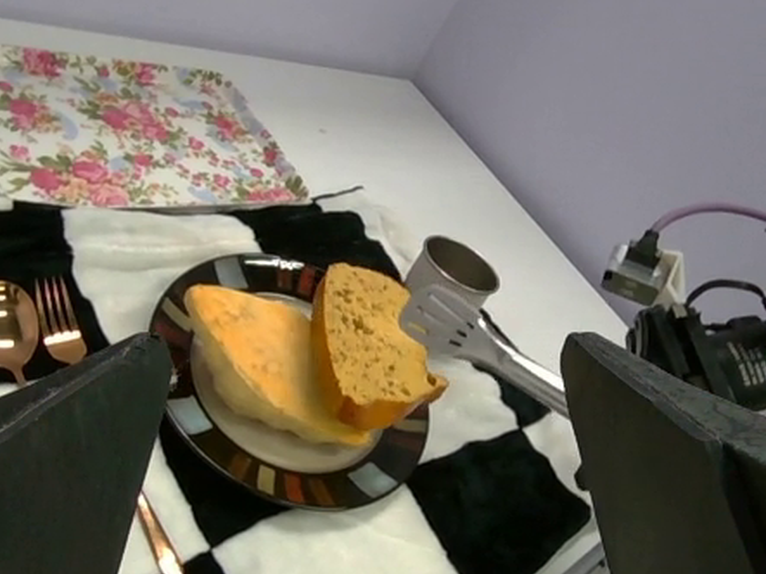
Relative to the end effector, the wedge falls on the left.
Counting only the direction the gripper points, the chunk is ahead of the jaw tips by 17.6cm.
